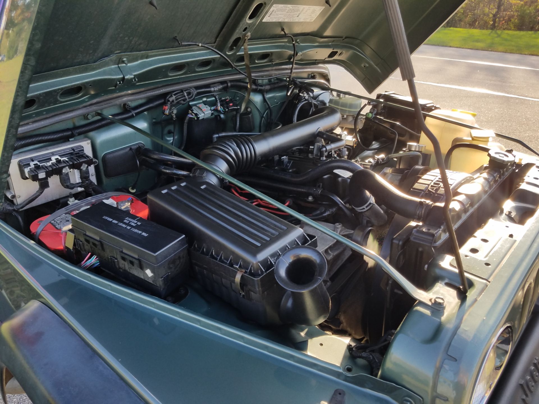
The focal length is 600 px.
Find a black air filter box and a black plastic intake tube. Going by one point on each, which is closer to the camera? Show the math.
Black air filter box: pixel (228, 243), depth ~ 105.6 cm
Black plastic intake tube: pixel (264, 144), depth ~ 146.3 cm
Depths: 105.6 < 146.3
Answer: black air filter box
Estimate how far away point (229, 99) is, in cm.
163.7
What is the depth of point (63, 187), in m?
1.296
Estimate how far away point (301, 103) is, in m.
1.818
